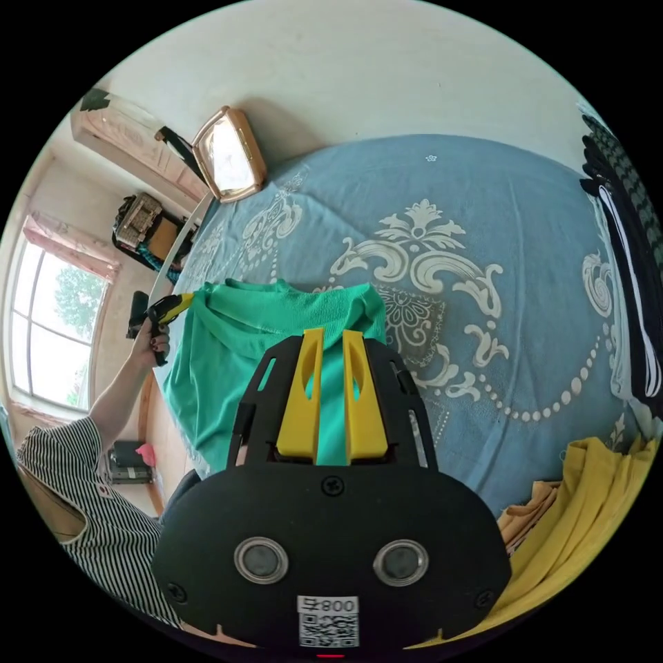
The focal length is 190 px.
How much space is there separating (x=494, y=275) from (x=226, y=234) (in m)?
0.772

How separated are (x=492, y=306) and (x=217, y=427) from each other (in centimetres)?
47.4

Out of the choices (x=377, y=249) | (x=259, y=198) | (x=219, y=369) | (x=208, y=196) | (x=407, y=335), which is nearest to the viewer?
(x=407, y=335)

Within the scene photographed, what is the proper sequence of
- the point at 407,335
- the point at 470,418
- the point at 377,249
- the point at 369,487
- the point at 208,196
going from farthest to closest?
the point at 208,196, the point at 377,249, the point at 407,335, the point at 470,418, the point at 369,487

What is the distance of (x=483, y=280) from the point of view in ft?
0.644

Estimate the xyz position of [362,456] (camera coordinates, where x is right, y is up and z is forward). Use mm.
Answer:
(10, -41, 59)

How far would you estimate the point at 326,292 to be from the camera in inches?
10.87

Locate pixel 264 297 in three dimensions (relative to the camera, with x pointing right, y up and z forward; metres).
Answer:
(-0.132, 0.073, 0.343)

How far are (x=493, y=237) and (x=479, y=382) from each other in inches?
7.84

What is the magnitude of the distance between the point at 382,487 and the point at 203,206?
118.0 cm

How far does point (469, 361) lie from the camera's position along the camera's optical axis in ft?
0.618

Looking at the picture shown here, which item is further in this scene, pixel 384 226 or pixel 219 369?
pixel 219 369

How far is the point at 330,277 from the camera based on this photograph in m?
0.309

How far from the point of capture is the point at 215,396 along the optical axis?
1.138ft

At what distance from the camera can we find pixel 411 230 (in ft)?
0.840

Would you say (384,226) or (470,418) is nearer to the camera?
(470,418)

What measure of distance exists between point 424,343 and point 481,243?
0.544ft

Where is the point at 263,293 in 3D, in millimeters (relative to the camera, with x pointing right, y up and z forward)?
(-135, 81, 346)

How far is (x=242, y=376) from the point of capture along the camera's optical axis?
32.8 centimetres

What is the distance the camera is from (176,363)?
1.411ft

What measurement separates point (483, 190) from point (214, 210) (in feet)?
3.541

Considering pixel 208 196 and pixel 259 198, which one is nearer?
pixel 259 198

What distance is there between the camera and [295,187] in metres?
0.440
